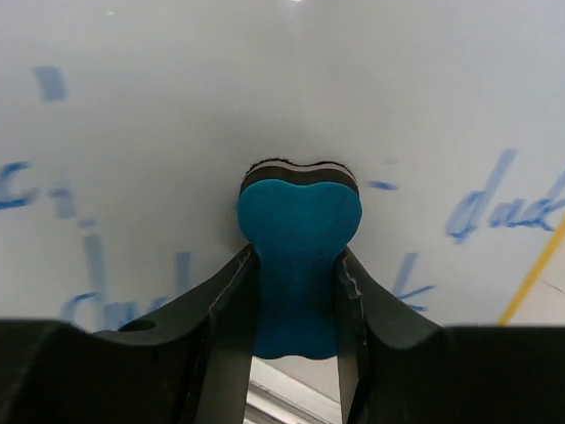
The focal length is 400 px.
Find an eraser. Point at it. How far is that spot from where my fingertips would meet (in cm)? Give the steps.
Where the fingertips would meet: at (297, 254), depth ≈ 14.9 cm
Eraser: at (299, 236), depth ≈ 12.5 cm
Ahead = object depth − fingertip depth = 12.5 − 14.9 = -2.4 cm
Right of the fingertips ≈ 0.2 cm
Down from the fingertips ≈ -0.8 cm
Total distance = √(ahead² + right² + down²) = √((-2.4)² + 0.2² + (-0.8)²) = 2.5 cm
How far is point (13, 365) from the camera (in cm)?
3.2
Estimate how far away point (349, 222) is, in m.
0.12
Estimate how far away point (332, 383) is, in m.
0.30
